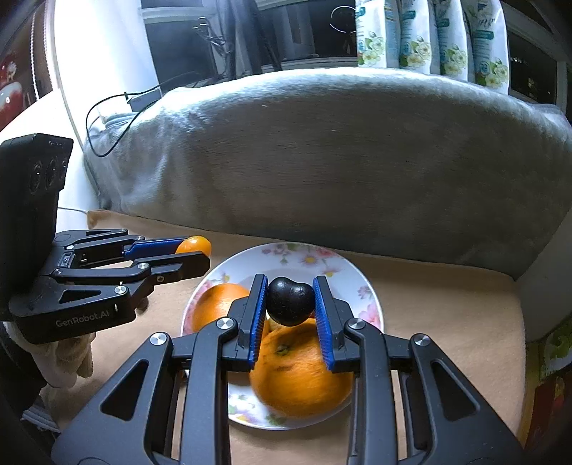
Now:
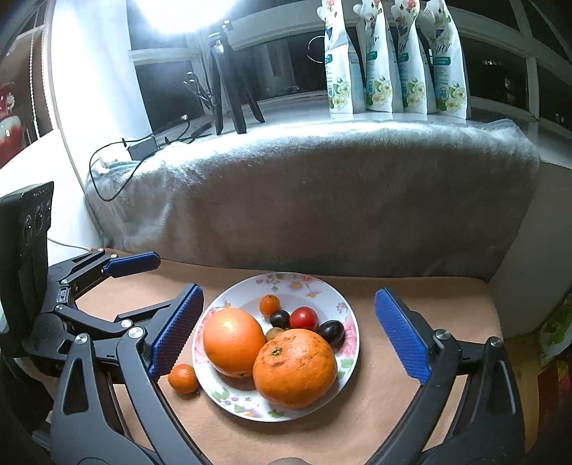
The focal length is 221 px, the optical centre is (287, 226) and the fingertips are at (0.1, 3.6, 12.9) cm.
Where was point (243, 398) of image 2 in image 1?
[237, 396]
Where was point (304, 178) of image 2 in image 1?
[335, 126]
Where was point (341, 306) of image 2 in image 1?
[363, 291]
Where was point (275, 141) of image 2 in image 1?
[299, 78]
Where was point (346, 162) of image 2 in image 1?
[389, 111]
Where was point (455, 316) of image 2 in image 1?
[483, 314]
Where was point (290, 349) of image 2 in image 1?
[301, 349]
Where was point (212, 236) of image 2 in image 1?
[214, 195]
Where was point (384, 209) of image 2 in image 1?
[428, 175]
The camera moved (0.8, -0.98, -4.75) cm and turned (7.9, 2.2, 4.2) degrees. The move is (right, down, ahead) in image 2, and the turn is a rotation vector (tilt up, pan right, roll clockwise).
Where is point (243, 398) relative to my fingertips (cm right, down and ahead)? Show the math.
In image 1: (237, 396)
Lens distortion: noticeable, but triangulation still works here
With the camera's turn undone = (237, 396) rotated by (-7.9, -2.2, -4.2) degrees = (236, 457)
Parallax in y = 457 - 398 = 59 px
Pixels from centre = 457 - 226 = 231 px
Depth = (focal length * move down - pixels from centre * move ahead) / parallax = (221 * (-0.98) - 231 * (-4.75)) / 59 = (-216.58 - (-1097.25)) / 59 = 880.67 / 59 = 14.9 cm
Right of the camera ~ -3.9 cm
Down from the camera ~ 15.4 cm
From the fingertips = (right, down, depth) - fingertips = (-3.9, 15.4, 14.9) - (0.1, 3.6, 12.9) = (-4.0, 11.8, 2.0) cm
Is that point where the fingertips would close? no
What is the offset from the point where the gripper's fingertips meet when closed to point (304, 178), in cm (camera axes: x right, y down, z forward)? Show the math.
In image 1: (335, 126)
Lens distortion: too large to triangulate
Depth ~ 20.5 cm
Right of the camera = (x - centre x) * depth / focal length = (304 - 287) * 20.5 / 221 = 1.6 cm
Down from the camera = (y - centre y) * depth / focal length = (178 - 226) * 20.5 / 221 = -4.5 cm
From the fingertips = (right, down, depth) - fingertips = (1.6, -4.5, 20.5) - (0.1, 3.6, 12.9) = (1.5, -8.1, 7.6) cm
Is that point where the fingertips would close? no
